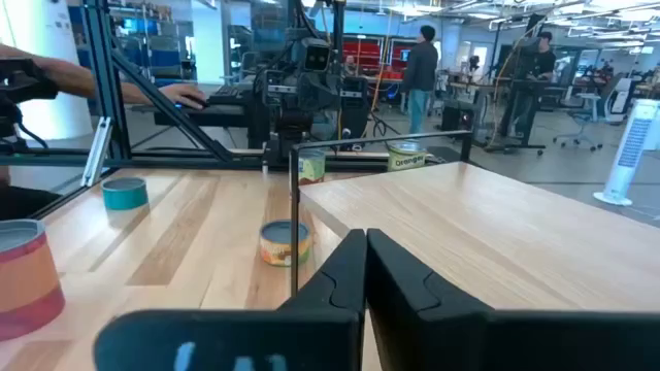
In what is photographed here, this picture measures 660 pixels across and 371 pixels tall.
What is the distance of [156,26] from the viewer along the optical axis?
3522mm

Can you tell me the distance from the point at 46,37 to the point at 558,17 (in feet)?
17.78

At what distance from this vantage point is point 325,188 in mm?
267

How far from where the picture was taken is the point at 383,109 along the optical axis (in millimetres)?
4153

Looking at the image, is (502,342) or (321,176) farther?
(321,176)

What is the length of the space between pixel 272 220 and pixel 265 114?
0.71 m

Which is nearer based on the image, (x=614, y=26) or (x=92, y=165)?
(x=92, y=165)

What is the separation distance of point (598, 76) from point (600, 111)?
1.411ft

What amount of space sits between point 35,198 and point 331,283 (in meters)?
0.70

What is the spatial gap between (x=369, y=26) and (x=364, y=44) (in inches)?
8.82

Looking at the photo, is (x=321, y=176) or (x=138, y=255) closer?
(x=138, y=255)

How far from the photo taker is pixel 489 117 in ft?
13.84

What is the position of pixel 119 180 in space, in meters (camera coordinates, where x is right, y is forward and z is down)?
(-0.366, 0.563, -0.012)

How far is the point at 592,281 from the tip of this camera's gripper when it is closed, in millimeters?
132

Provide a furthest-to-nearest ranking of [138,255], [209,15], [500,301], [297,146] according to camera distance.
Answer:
[209,15] > [138,255] > [297,146] > [500,301]

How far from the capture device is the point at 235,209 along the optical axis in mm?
555

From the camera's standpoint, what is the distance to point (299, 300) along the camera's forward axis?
0.199 ft

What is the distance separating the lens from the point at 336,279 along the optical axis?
70 mm

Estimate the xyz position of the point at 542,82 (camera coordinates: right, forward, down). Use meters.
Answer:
(2.460, 3.927, -1.247)

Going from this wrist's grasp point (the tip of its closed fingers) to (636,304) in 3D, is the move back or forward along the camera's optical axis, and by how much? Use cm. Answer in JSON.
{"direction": "forward", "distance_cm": 4.0}

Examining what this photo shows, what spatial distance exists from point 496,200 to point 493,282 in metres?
0.12

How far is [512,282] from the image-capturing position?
0.530 feet

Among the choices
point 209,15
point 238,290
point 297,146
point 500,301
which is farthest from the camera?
point 209,15

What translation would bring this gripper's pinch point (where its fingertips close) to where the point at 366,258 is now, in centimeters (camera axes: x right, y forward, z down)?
(-0.3, -2.6, -0.1)

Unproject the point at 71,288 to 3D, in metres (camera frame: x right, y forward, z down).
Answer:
(-0.283, 0.356, 0.107)

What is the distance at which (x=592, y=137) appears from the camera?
413.9cm

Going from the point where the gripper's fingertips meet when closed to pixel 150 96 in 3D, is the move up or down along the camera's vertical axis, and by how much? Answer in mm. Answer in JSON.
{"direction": "up", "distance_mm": 208}
